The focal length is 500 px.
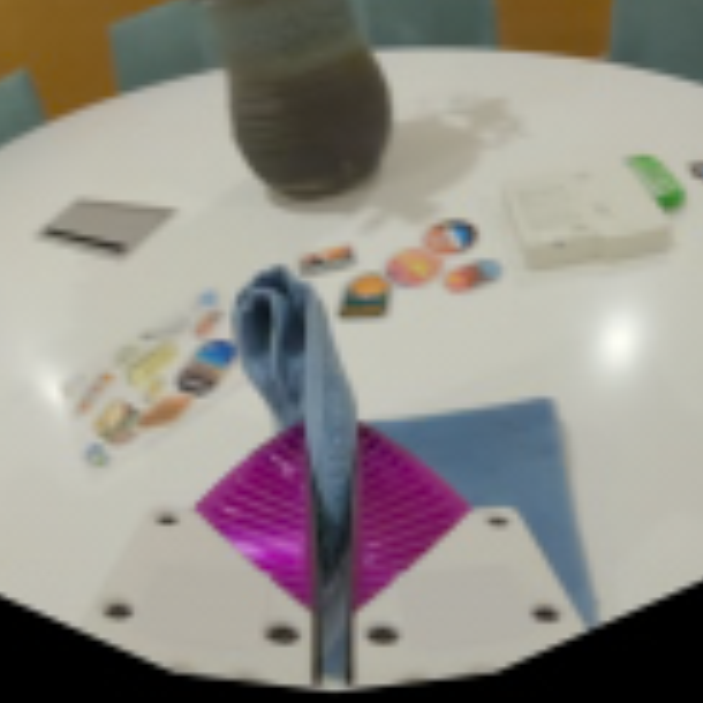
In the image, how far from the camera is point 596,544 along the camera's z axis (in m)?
0.269

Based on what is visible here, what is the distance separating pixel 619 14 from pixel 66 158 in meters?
1.436

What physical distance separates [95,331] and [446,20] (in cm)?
123.9

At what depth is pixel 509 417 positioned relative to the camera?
1.067 ft

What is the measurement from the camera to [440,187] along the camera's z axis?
563 millimetres

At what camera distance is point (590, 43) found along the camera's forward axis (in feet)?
6.313

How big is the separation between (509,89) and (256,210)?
462 mm

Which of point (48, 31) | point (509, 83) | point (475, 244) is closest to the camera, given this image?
point (475, 244)

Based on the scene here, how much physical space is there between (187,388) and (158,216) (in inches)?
13.87

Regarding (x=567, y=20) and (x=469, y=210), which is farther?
(x=567, y=20)

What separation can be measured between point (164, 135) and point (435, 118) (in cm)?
59.2

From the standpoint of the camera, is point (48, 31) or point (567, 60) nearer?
point (567, 60)

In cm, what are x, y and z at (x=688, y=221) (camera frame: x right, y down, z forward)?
(34.8, -11.1, 42.1)

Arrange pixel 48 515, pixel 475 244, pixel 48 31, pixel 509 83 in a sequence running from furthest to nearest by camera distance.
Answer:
pixel 48 31 > pixel 509 83 > pixel 475 244 > pixel 48 515

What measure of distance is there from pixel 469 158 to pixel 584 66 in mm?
386

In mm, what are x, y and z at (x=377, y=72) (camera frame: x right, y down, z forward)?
(33, -323, 525)

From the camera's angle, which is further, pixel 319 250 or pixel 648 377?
pixel 319 250

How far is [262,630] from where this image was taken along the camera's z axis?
7.6 centimetres

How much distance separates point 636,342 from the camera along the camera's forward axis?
355 millimetres

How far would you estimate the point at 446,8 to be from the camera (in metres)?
1.147

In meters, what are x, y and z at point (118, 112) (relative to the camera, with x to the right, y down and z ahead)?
(-0.684, -0.661, 1.228)

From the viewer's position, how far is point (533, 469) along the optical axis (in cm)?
29.4

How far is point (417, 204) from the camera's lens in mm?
552
